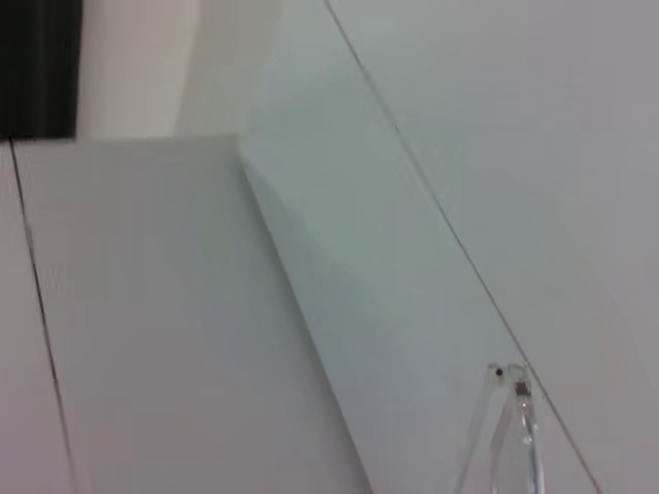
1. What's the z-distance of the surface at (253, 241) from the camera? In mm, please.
841
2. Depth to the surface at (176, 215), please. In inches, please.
32.1
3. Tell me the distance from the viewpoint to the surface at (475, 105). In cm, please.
49.9
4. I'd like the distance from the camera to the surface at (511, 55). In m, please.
0.465
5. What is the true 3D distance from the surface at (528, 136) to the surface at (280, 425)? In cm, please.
42.3
